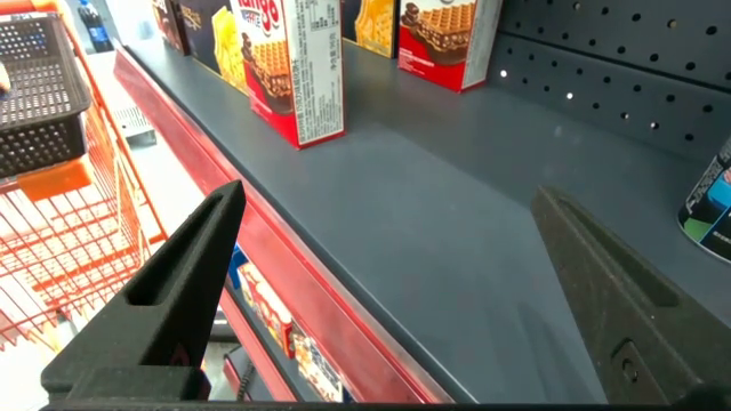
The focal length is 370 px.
[request] Checking: how far is the surface at <666, 226> from my camera right now?
[reply] The photo places the surface at <666, 226> at a depth of 21.1cm.
[request] dist the surface at <87, 349> to the surface at <203, 46>?
[reply] As the crow flies, the surface at <87, 349> to the surface at <203, 46> is 37.7cm.
[request] Which is closer to where the photo was taken from, the surface at <585, 277> or the grey shelf board seen at <457, 217>?
[reply] Weighing the surface at <585, 277> against the grey shelf board seen at <457, 217> for camera distance, the nearer is the surface at <585, 277>.
[request] Can you tell me which is farther away, the surface at <203, 46> or the surface at <234, 34>?
[reply] Seen from the camera, of the surface at <203, 46> and the surface at <234, 34> the further one is the surface at <203, 46>.
[request] What's the distance from my viewpoint to the surface at <287, 160>?
[reply] The distance from the camera to the surface at <287, 160> is 25.9cm.
